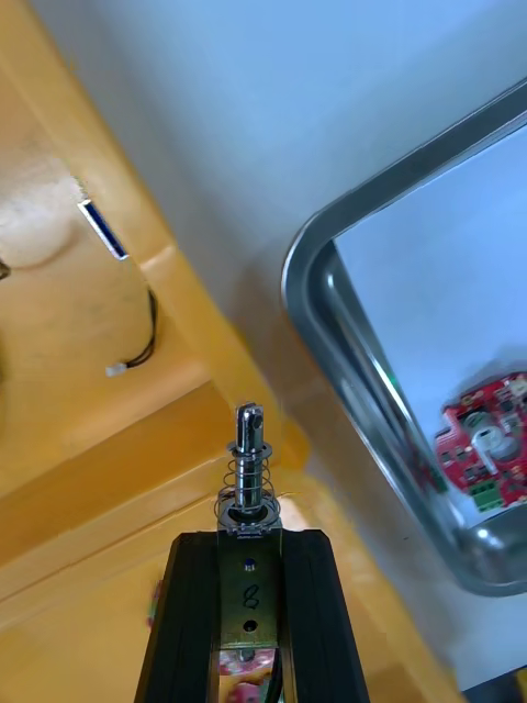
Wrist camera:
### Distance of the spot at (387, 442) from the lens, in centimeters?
around 22.1 cm

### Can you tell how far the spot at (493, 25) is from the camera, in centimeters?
around 18.7 cm

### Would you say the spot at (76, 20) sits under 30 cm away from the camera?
yes

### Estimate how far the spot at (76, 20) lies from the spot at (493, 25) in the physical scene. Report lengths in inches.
around 7.1 in

